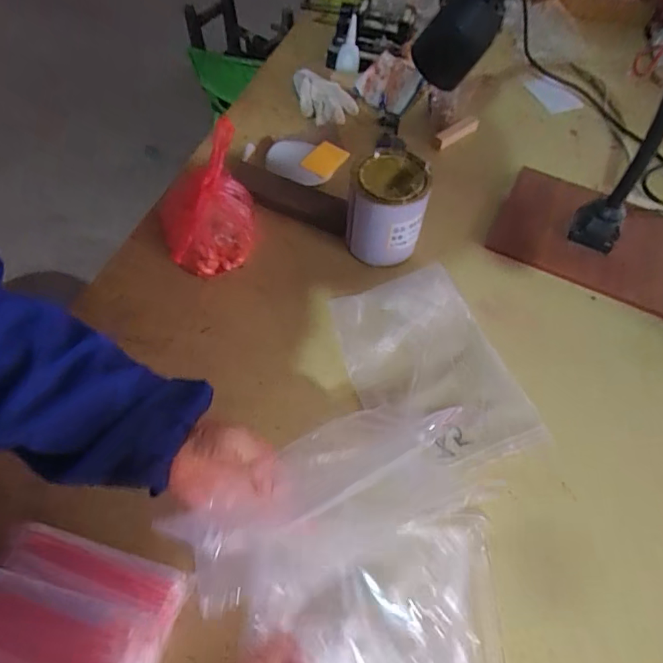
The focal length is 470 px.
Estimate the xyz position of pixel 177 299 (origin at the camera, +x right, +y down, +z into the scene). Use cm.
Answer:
(-20.9, -4.4, 64.4)

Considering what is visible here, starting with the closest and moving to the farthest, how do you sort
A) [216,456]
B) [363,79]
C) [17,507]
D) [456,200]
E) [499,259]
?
[216,456] → [17,507] → [499,259] → [456,200] → [363,79]

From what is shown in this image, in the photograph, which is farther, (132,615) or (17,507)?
(17,507)

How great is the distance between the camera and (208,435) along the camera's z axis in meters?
0.411

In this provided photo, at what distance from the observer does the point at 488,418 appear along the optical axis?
0.575 meters

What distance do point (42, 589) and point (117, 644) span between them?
0.088 metres

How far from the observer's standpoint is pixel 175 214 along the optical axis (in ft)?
2.288

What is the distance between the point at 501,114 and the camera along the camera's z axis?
0.856m

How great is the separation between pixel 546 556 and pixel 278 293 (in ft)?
1.466

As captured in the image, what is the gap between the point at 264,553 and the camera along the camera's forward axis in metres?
0.403

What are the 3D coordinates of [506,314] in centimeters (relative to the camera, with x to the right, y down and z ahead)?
(24.7, -2.4, 66.9)

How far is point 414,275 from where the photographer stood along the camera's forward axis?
644 mm

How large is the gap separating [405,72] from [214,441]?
0.785 m

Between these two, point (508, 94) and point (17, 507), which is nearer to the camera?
point (17, 507)

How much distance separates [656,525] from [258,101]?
2.869ft

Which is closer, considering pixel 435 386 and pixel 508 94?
pixel 435 386

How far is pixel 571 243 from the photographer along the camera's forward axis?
69.9 centimetres

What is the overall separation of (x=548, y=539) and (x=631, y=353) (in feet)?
0.867

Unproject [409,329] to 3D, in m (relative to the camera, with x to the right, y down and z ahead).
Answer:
(0.101, -0.003, 0.614)

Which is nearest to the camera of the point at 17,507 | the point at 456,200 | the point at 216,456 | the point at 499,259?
the point at 216,456

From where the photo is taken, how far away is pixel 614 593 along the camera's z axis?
49.4 cm

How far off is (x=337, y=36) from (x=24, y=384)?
808 millimetres

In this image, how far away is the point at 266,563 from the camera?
0.404 m
